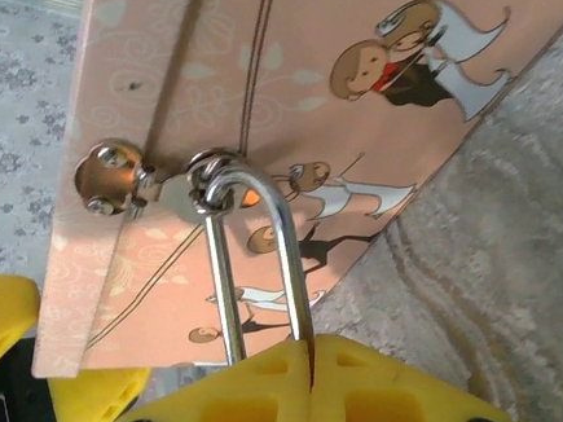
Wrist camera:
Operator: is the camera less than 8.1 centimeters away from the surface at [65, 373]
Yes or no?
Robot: no
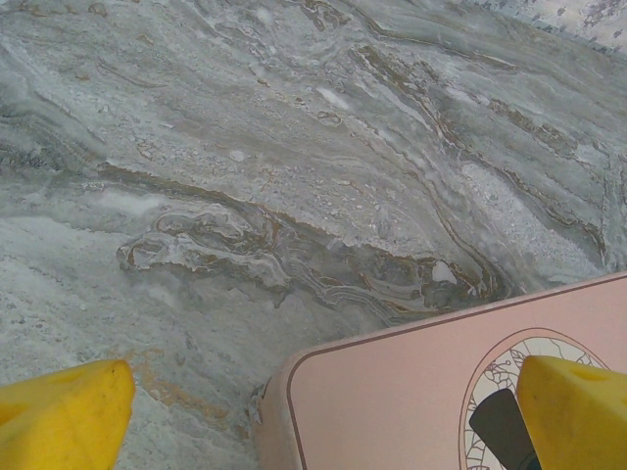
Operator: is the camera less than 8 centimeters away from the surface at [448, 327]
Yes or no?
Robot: no
